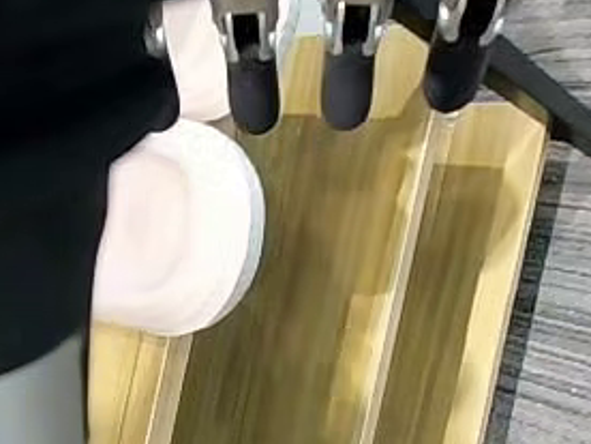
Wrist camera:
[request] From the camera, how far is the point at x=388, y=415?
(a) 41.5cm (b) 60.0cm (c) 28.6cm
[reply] b
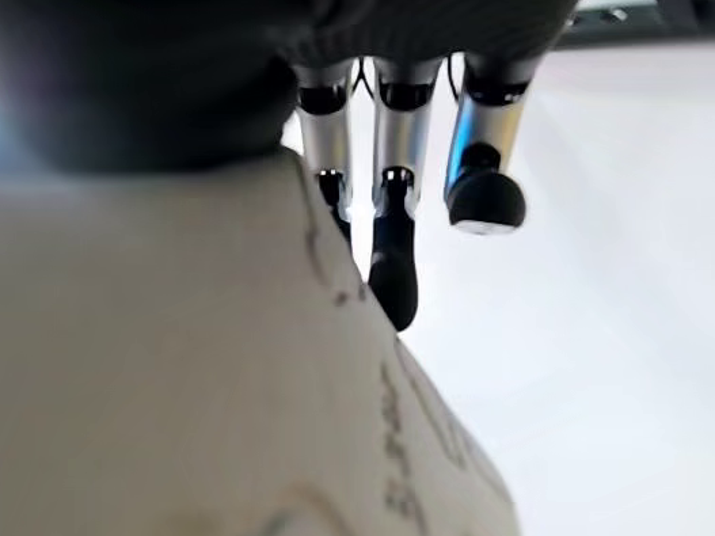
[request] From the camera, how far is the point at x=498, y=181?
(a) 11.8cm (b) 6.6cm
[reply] a
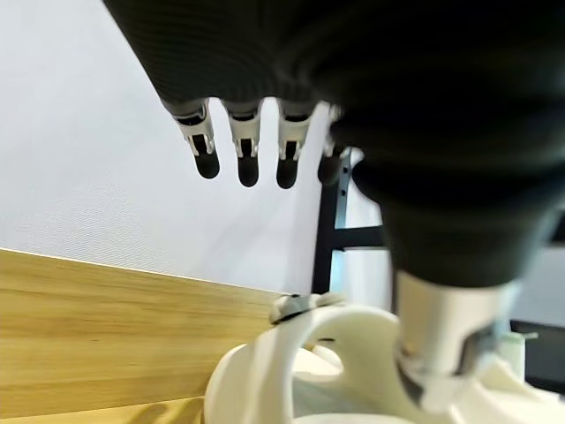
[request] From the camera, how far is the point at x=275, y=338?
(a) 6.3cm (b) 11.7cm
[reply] b
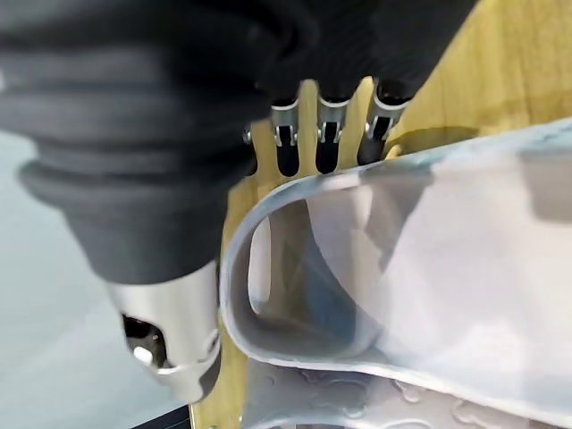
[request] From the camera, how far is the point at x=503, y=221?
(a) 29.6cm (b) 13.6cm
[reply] b
